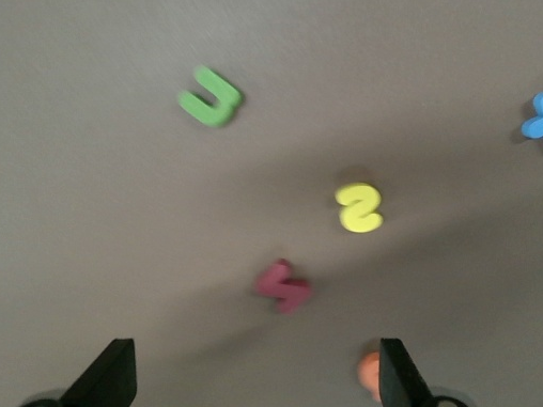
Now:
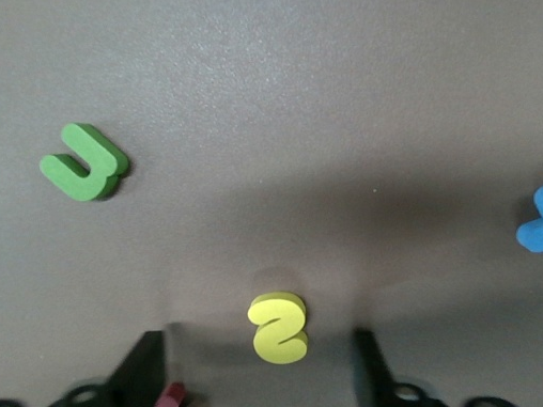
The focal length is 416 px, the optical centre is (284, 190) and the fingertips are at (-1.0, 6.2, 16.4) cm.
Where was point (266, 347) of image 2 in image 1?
[352, 221]
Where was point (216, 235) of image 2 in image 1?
[309, 145]
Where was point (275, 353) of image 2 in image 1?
[358, 224]
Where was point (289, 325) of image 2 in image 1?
[367, 204]
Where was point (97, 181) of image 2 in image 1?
[223, 110]
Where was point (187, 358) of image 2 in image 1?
[290, 239]
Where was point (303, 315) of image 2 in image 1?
[378, 196]
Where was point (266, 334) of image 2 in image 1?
[350, 212]
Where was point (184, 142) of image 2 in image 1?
[282, 77]
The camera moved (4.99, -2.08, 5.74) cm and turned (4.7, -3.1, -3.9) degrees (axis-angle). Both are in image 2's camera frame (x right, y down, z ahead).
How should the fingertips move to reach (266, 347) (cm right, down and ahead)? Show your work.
In image 1: (352, 221)
Lens distortion: small
With the camera's turn undone = (352, 221) rotated by (-4.7, 3.1, 3.9) degrees = (373, 262)
Shift in x = 373 − 266 = 107 px
Pixels from centre = 373 − 284 = 89 px
Depth = (focal length × move right − pixels from centre × move ahead) ÷ shift = (416 × 4.99 − 89 × 5.74) ÷ 107 = (2075.84 − 510.86) ÷ 107 = 1564.98 ÷ 107 = 14.6 cm
Right of the camera = (x − centre x) × depth ÷ focal length = (266 − 284) × 14.6 ÷ 416 = -0.6 cm
Down from the camera = (y − centre y) × depth ÷ focal length = (347 − 190) × 14.6 ÷ 416 = 5.5 cm
Offset = (right, down, depth) − fingertips = (-0.6, 5.5, 14.6) − (-1.0, 6.2, 16.4) = (0.4, -0.7, -1.8) cm
Would closing now pinch that exact spot? yes
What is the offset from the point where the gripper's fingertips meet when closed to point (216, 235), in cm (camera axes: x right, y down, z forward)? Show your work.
In image 1: (309, 145)
Lens distortion: small
With the camera's turn undone = (309, 145) rotated by (-4.7, 3.1, 3.9) degrees = (333, 182)
Shift in x = 333 − 216 = 117 px
Pixels from centre = 333 − 284 = 49 px
Depth = (focal length × move right − pixels from centre × move ahead) ÷ shift = (416 × 4.99 − 49 × 5.74) ÷ 117 = (2075.84 − 281.26) ÷ 117 = 1794.58 ÷ 117 = 15.3 cm
Right of the camera = (x − centre x) × depth ÷ focal length = (216 − 284) × 15.3 ÷ 416 = -2.5 cm
Down from the camera = (y − centre y) × depth ÷ focal length = (235 − 190) × 15.3 ÷ 416 = 1.7 cm
Offset = (right, down, depth) − fingertips = (-2.5, 1.7, 15.3) − (-1.0, 6.2, 16.4) = (-1.5, -4.5, -1.1) cm
Would closing now pinch that exact spot? no
